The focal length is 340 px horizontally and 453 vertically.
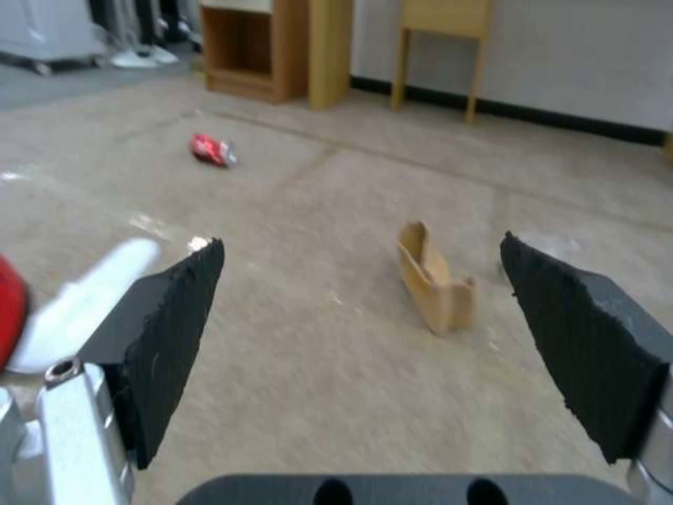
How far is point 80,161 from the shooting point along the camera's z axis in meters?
0.955

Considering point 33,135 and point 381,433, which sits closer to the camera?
point 381,433

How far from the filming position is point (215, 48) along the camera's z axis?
158.2 centimetres

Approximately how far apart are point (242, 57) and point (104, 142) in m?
0.863

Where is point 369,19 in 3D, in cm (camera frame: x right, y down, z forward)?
(15.3, -85.7, 165.8)

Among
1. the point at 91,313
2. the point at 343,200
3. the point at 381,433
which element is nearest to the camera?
the point at 381,433

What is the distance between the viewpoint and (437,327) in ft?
1.762

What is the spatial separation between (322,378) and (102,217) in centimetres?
59.7

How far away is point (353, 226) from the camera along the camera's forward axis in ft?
2.570

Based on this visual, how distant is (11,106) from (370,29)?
149.2cm

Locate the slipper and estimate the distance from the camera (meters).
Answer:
(85, 301), 0.548 meters

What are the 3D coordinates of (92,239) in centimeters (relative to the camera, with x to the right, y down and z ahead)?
(-49.5, -2.3, 68.5)

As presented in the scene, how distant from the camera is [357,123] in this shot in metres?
1.349

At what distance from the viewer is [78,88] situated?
150.3 centimetres

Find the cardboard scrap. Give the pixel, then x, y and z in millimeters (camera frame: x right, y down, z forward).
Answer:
(434,287), at (147, 37, 520)

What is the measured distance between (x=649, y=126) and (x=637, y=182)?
17.28 inches

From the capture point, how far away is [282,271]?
0.648 meters

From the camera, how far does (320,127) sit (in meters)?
1.294

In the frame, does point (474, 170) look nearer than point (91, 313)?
No
